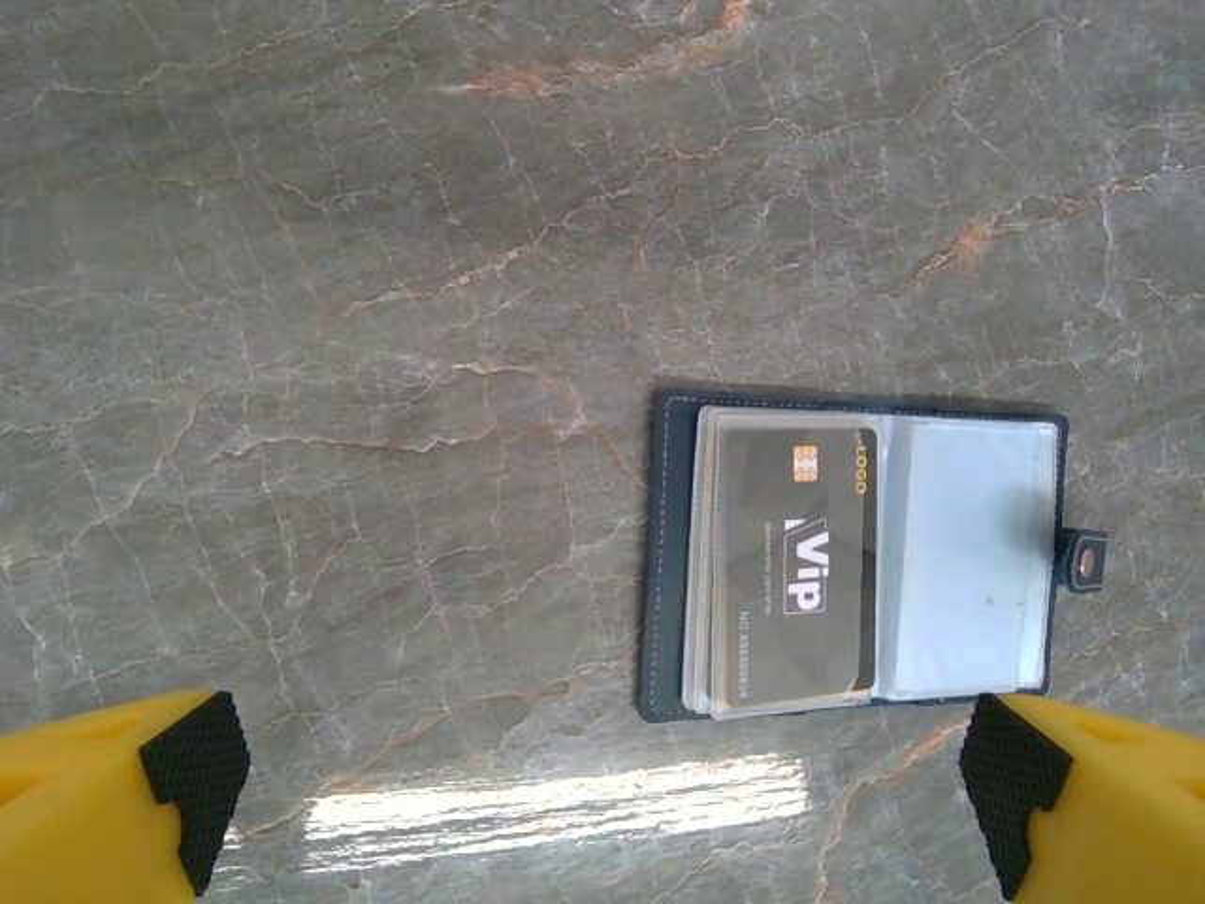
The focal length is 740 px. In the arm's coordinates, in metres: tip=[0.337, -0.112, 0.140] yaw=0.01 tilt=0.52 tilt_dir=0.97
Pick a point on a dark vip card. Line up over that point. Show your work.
Dark vip card: at (793, 626)
Spot straight below the gripper: (469, 560)
Error right in the picture ≈ 0.099 m
Error up in the picture ≈ -0.025 m
Picture right, in the arm's axes = (cos(yaw), sin(yaw)) = (cos(0.01), sin(0.01)) = (1.000, 0.010)
Picture up, in the arm's axes = (-sin(yaw), cos(yaw)) = (-0.010, 1.000)
Move = error right · picture right + error up · picture up = 0.099 · (1.000, 0.010) + (-0.025) · (-0.010, 1.000) = (0.099, -0.024) m
New position = tip + move = (0.337, -0.112) + (0.099, -0.024) = (0.436, -0.136) m
Distance to move = √(0.099² + (-0.024)²) = 0.102 m
Lined up before the move (within 0.02 m)? 0.102 ≥ 0.02, so no
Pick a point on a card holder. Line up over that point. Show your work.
Card holder: at (964, 582)
Spot straight below the gripper: (469, 560)
Error right in the picture ≈ 0.166 m
Error up in the picture ≈ -0.017 m
Picture right, in the arm's axes = (cos(yaw), sin(yaw)) = (cos(0.01), sin(0.01)) = (1.000, 0.010)
Picture up, in the arm's axes = (-sin(yaw), cos(yaw)) = (-0.010, 1.000)
Move = error right · picture right + error up · picture up = 0.166 · (1.000, 0.010) + (-0.017) · (-0.010, 1.000) = (0.166, -0.015) m
New position = tip + move = (0.337, -0.112) + (0.166, -0.015) = (0.503, -0.127) m
Distance to move = √(0.166² + (-0.015)²) = 0.167 m
Lined up before the move (within 0.02 m)? 0.167 ≥ 0.02, so no
